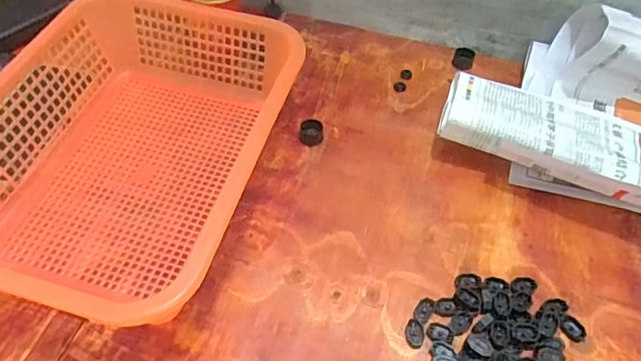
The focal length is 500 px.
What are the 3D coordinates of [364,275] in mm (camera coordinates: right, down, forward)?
(39, 84, 445)

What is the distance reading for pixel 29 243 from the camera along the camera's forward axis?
1.463 ft

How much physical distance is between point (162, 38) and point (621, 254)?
520 mm

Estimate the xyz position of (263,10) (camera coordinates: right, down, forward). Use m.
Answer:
(-0.076, -0.229, 0.676)

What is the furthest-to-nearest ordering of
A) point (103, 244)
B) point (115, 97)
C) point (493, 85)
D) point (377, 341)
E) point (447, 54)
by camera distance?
1. point (447, 54)
2. point (115, 97)
3. point (493, 85)
4. point (103, 244)
5. point (377, 341)

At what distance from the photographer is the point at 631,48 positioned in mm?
503

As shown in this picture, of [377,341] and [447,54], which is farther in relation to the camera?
[447,54]

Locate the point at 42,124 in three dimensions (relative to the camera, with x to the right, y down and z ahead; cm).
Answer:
(-27.0, -5.4, 48.7)

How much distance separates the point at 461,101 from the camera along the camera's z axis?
484mm

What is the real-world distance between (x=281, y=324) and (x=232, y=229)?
10.2 cm

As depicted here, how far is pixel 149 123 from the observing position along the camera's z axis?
0.55 metres

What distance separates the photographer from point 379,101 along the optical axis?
582 millimetres

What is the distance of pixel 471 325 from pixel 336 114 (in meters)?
0.27

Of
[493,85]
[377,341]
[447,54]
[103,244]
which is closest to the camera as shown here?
[377,341]

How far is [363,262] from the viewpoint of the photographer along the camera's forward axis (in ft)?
1.48

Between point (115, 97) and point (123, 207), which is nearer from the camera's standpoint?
point (123, 207)

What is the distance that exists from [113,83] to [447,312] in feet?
1.40

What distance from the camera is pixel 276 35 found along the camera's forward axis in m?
0.52

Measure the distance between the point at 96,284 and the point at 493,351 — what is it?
1.094 ft

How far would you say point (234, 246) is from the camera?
45.7 centimetres

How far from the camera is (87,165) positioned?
49.8 centimetres

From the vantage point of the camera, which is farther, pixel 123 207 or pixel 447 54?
pixel 447 54

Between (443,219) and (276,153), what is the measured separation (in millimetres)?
183
